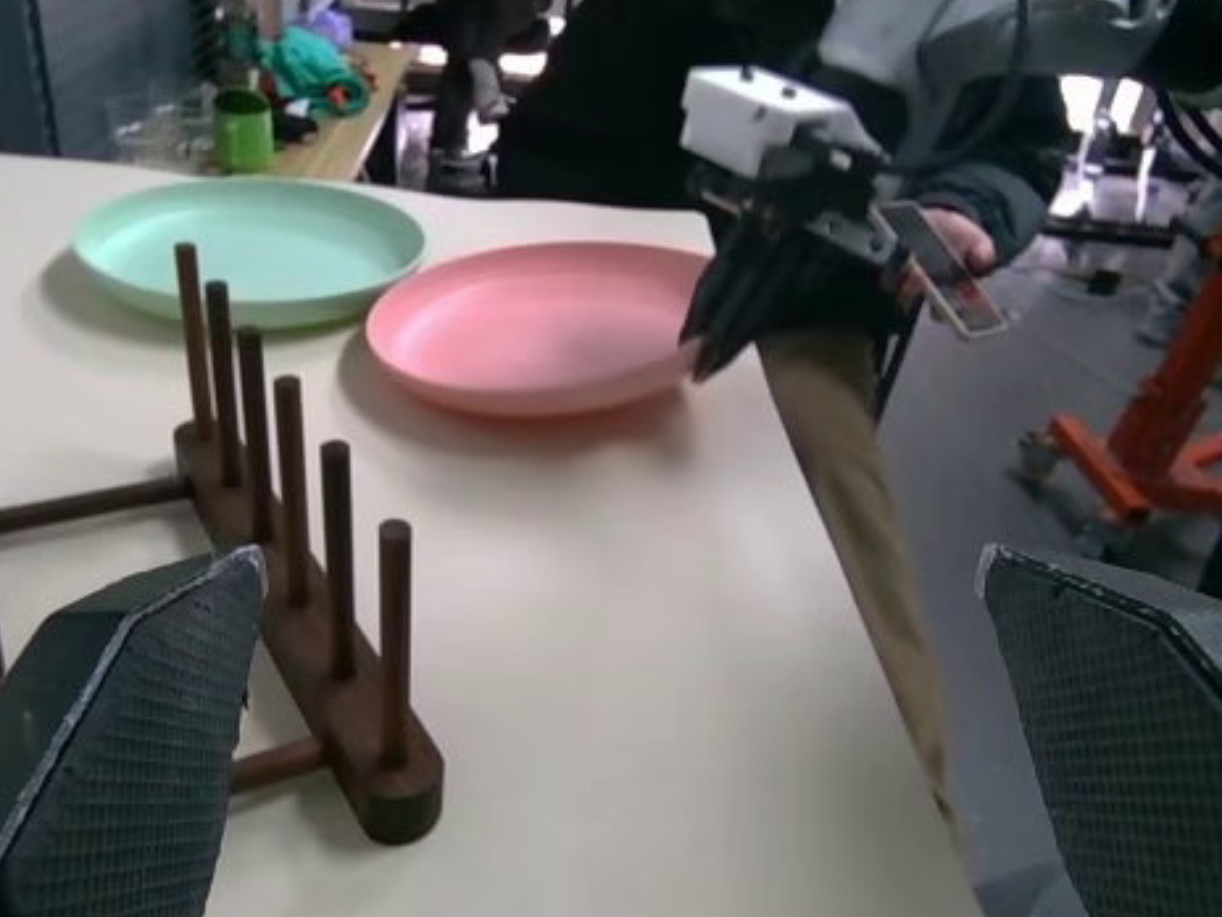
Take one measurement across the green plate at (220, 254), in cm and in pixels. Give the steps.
True size: about 19.1 cm
Opposite edges: (77, 254), (422, 254)
Apparent size = 422 - 77 = 345 px
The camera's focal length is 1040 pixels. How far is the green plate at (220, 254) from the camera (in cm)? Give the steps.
Depth = focal length * true size / apparent size = 1040 * 19.1 / 345 = 57.6 cm
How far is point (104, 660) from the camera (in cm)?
7.2
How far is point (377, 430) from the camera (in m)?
0.46
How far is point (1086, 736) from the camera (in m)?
0.09
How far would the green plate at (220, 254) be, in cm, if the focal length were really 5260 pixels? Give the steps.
Depth = focal length * true size / apparent size = 5260 * 19.1 / 345 = 291.2 cm
